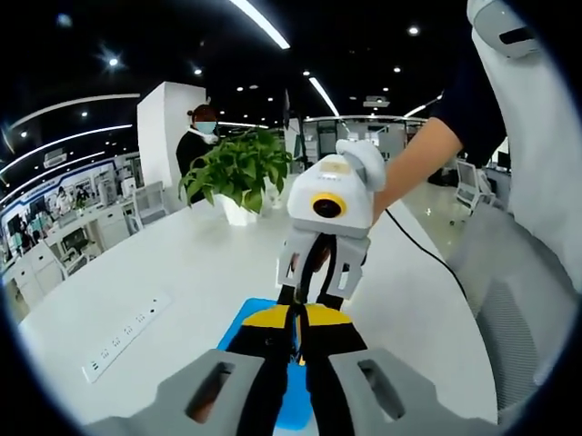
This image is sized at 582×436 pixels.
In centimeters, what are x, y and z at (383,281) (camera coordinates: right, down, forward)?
(17.2, 12.2, 33.1)

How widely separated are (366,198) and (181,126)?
11.464ft

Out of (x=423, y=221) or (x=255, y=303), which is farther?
(x=423, y=221)

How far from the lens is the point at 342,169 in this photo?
0.143 meters

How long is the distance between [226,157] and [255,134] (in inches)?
5.11

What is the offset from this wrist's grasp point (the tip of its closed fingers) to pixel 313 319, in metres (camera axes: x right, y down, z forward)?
(0.006, -0.006, -0.026)

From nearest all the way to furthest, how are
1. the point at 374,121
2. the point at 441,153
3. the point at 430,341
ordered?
the point at 430,341
the point at 441,153
the point at 374,121

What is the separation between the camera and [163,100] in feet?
6.935

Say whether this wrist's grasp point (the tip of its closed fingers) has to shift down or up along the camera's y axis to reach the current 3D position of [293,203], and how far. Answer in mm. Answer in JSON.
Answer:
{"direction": "up", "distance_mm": 72}

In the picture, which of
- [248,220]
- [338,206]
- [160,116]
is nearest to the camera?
[338,206]

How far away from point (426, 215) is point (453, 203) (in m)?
1.305

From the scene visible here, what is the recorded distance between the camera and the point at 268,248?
502 millimetres

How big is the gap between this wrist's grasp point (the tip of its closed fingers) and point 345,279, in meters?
0.063

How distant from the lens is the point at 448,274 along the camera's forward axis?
29.6 cm

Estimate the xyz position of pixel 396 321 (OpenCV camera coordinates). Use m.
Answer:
(0.158, 0.159, 0.236)

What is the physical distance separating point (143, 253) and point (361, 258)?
0.676 metres

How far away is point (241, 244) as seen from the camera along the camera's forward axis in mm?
533

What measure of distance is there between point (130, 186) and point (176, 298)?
3270mm

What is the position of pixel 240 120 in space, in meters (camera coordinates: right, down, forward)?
(-1.636, -2.969, 5.112)

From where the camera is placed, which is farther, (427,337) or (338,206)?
(427,337)

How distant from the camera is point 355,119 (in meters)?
5.095

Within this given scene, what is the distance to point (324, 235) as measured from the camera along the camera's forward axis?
0.192 metres

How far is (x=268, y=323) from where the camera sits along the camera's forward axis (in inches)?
3.39

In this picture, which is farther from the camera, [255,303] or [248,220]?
[248,220]

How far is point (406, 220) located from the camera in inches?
22.82

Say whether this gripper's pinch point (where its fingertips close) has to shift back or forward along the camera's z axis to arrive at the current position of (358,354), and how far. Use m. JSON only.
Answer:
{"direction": "back", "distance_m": 0.063}

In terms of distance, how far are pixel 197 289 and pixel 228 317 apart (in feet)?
0.388
